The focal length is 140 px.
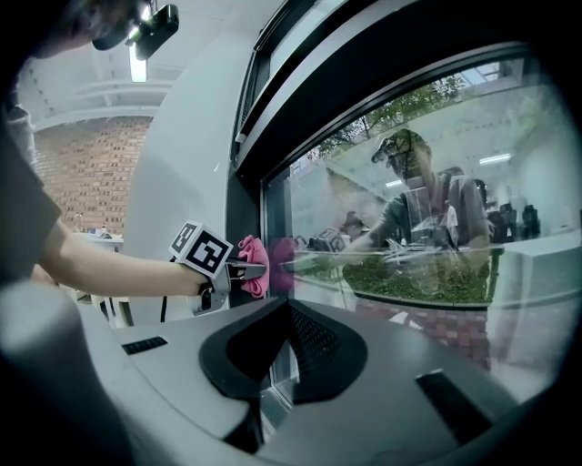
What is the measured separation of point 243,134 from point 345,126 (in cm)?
24.7

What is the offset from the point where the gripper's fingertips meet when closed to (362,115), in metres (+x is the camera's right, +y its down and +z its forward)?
(0.120, -0.226, 0.049)

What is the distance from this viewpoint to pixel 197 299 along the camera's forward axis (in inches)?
8.32

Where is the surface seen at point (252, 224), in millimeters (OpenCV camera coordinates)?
(-102, -16, 387)

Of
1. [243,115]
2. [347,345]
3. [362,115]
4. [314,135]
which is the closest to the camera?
[347,345]

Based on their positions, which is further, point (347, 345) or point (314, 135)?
point (314, 135)

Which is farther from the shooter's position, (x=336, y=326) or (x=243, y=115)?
(x=243, y=115)

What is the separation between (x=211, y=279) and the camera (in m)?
0.203

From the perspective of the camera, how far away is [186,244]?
0.178 meters

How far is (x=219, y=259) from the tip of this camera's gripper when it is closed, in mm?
148

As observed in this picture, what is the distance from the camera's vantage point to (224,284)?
0.710ft

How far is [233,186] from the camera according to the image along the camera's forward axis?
0.360 m

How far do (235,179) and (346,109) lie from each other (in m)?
0.316

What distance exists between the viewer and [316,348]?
66mm

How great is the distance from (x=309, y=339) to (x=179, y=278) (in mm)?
216

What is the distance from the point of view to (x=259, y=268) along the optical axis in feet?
0.993

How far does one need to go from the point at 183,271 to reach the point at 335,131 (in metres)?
0.342

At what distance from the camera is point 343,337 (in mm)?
52

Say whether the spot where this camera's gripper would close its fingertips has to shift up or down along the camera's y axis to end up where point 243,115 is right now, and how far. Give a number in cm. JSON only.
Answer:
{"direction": "up", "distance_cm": 41.4}

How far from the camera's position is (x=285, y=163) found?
0.307 m

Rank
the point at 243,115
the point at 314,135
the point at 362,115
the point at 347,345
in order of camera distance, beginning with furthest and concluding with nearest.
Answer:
1. the point at 243,115
2. the point at 314,135
3. the point at 362,115
4. the point at 347,345

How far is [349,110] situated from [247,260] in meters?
0.348

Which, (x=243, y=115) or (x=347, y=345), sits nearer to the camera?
(x=347, y=345)

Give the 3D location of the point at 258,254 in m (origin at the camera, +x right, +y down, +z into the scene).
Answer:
(-0.069, 0.059, 0.319)

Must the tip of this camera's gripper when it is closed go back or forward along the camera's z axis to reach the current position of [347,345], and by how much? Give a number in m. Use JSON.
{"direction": "back", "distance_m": 0.061}

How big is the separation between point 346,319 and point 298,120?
25.4 cm

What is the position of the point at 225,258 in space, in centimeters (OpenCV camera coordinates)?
(-10.6, 4.8, 21.7)
